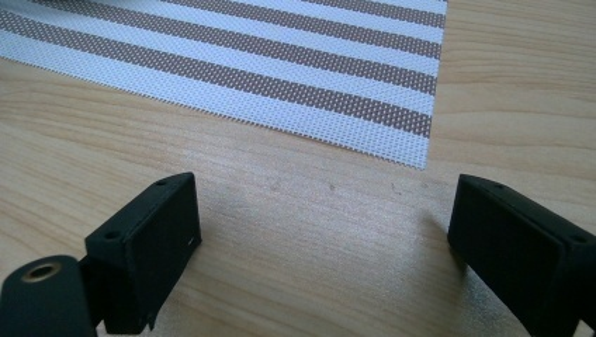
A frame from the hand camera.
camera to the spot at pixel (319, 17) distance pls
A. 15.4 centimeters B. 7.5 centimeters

A

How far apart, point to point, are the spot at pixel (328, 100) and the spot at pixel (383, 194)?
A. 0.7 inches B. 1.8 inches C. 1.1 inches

B

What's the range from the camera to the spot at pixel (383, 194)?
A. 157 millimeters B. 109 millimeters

B

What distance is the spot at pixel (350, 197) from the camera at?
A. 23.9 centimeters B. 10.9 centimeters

B

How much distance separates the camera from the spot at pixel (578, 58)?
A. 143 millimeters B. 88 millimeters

A

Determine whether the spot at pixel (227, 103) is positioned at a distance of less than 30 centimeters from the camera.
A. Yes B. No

A

